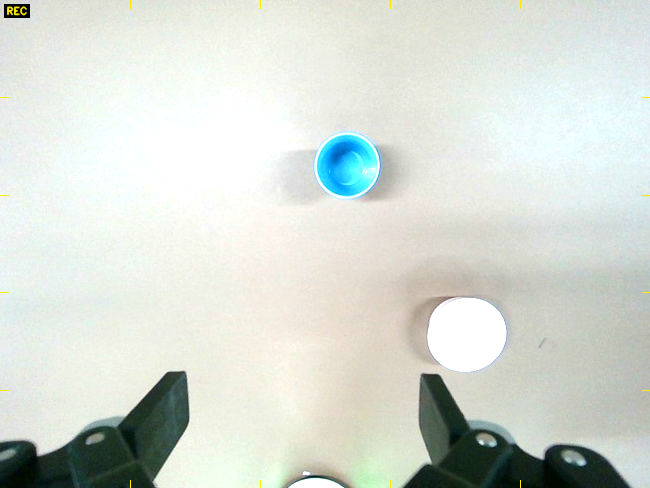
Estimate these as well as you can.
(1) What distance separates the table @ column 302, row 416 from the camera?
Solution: approximately 67.4 cm
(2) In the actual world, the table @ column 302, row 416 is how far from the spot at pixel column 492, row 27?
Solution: approximately 67.4 cm
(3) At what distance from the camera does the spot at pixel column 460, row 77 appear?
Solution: approximately 57.0 cm
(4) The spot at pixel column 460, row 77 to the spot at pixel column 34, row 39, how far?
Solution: approximately 63.3 cm
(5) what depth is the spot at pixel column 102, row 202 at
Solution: approximately 62.2 cm
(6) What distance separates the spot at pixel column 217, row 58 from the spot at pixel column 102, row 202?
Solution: approximately 29.0 cm
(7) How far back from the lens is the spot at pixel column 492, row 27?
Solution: approximately 55.7 cm
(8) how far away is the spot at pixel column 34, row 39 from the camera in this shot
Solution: approximately 58.2 cm
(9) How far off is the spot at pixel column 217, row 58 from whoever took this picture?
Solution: approximately 57.8 cm
